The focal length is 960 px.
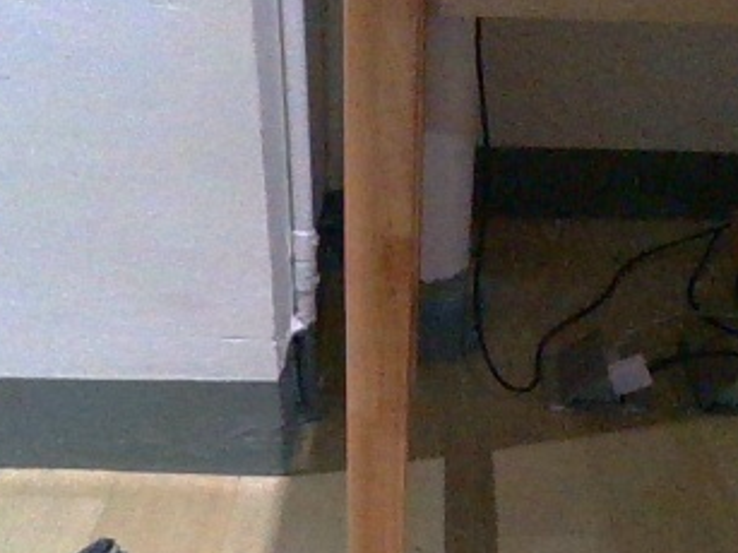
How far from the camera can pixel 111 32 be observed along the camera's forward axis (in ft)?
2.561

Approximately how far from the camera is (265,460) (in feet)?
3.055

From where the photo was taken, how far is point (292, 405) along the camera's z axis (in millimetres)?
938

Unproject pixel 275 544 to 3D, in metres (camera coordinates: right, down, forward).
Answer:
(-0.086, 0.246, 0.866)

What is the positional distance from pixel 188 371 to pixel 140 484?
14.5 centimetres

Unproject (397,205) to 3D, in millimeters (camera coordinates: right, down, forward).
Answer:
(16, -38, 532)

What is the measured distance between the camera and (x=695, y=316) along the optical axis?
1.273 meters

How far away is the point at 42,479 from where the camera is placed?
0.954 meters

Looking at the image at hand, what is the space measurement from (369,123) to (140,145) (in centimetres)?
36.0

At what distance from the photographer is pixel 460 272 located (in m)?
1.116

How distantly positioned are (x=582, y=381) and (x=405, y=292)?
2.057 ft

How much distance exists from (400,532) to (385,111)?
9.81 inches

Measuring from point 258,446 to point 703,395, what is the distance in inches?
20.87

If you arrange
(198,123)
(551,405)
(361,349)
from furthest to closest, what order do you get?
1. (551,405)
2. (198,123)
3. (361,349)

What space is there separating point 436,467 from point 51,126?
48.3 centimetres

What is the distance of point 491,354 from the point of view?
118.7cm

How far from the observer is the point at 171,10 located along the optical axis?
30.57 inches

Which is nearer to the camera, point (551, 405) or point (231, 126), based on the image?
point (231, 126)

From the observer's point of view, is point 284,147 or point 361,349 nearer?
point 361,349

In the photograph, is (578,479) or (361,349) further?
(578,479)

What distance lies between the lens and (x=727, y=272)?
139.0 cm

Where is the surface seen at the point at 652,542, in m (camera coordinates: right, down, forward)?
(0.265, 0.248, 0.864)

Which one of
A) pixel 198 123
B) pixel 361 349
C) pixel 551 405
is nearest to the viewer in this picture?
pixel 361 349
